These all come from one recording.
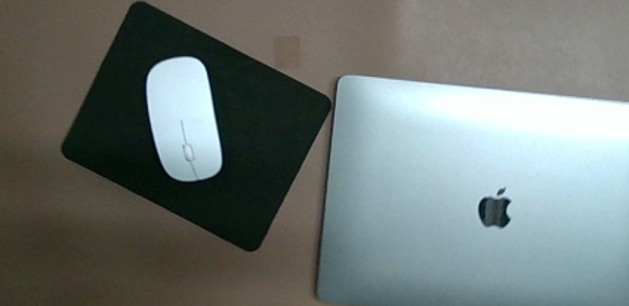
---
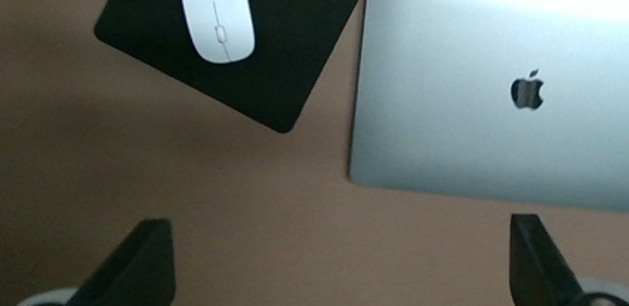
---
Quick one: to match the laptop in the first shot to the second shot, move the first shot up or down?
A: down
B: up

B

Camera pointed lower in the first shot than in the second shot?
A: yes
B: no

B

